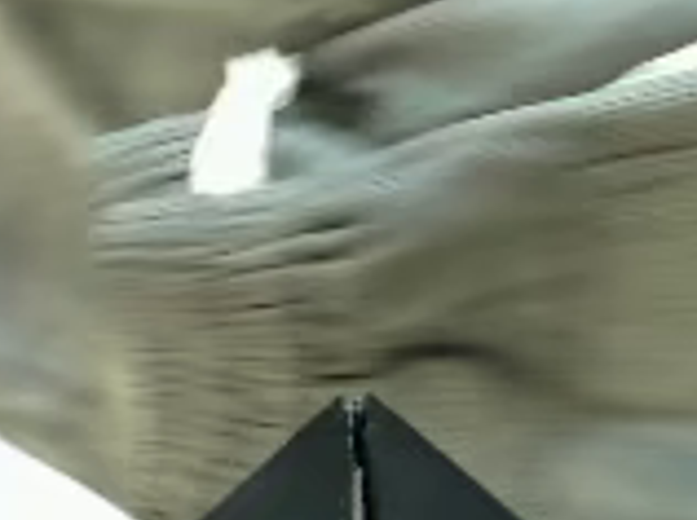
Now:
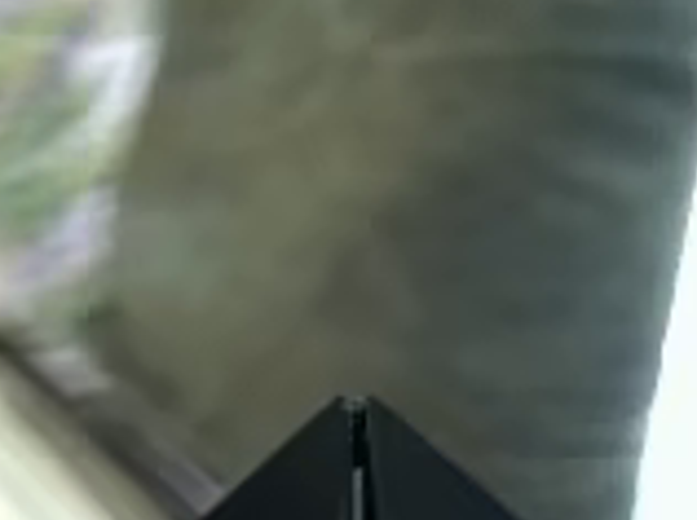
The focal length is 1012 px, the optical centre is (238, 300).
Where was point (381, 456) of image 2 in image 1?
on the gripper
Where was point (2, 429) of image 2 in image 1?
out of view
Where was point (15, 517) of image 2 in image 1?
out of view
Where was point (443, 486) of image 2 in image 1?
on the gripper
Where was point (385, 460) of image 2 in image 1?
on the gripper
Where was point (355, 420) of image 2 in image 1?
on the gripper
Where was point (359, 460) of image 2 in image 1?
on the gripper
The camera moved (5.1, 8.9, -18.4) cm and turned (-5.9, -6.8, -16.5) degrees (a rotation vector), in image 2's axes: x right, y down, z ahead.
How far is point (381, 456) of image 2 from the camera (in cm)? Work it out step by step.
Same point in image 1: it moves with the camera, so can't triangulate
Depth by eye ≈ 13.9 cm
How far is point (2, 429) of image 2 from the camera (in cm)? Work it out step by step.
Same point in image 1: out of view, so can't triangulate
Depth by eye ≈ 76.1 cm
